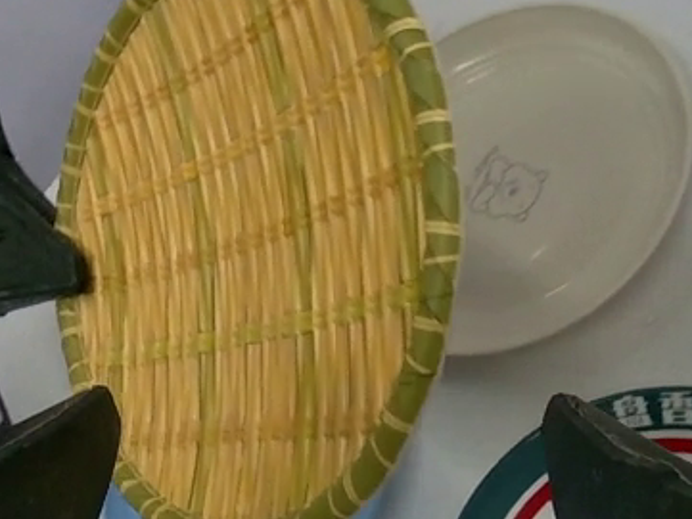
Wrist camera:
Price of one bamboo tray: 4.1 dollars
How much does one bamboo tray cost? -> 4.1 dollars
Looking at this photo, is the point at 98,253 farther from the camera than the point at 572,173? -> No
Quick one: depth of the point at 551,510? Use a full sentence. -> The point at 551,510 has a depth from the camera of 12.4 inches.
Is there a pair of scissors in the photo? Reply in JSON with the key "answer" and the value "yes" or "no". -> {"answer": "no"}
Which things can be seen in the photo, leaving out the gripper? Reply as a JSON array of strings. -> ["oval woven tray", "pale round plate", "round dark green, white and red item with lettering", "light blue item"]
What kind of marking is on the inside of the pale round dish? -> a small cartoon animal drawing
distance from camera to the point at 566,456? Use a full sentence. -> The camera is separated from the point at 566,456 by 5.3 inches.
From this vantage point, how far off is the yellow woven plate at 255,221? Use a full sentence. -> The estimated depth of the yellow woven plate at 255,221 from the camera is 7.9 inches.
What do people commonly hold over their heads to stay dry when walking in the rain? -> an umbrella
